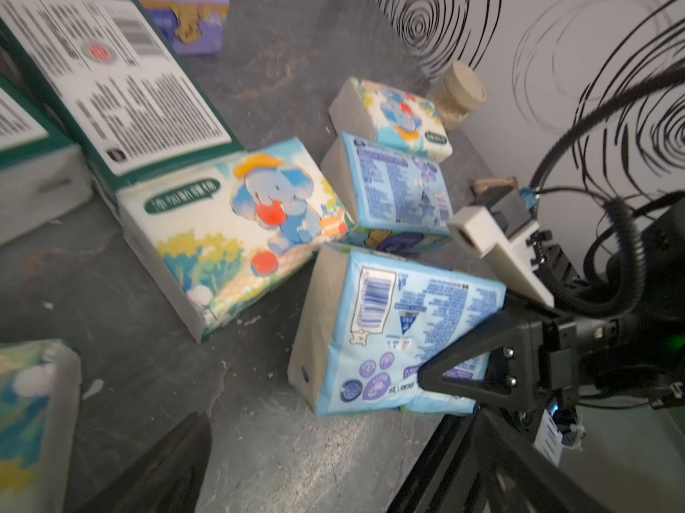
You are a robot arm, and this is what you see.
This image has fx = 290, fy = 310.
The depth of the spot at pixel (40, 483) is 10.9 cm.
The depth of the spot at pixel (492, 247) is 20.1 cm.
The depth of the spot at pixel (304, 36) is 41.7 cm.
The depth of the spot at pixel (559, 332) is 18.5 cm.
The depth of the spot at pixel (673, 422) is 53.2 cm.
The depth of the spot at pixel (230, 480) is 18.1 cm.
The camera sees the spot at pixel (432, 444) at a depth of 26.7 cm.
